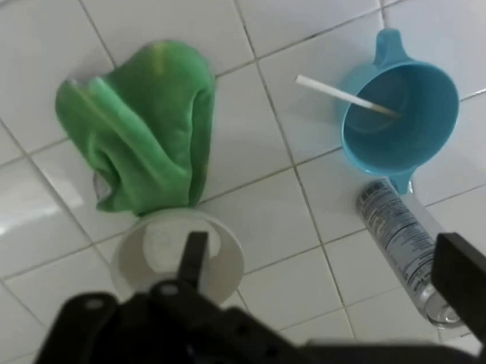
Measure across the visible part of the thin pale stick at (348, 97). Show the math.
Physical size ≈ 10.5 cm
Opposite edges: (296, 78), (399, 116)
Size in the image = √((399 − 296)² + (116 − 78)²) = 110 px
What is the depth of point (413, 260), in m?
0.340
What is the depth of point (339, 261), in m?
0.495
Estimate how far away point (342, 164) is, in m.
0.428
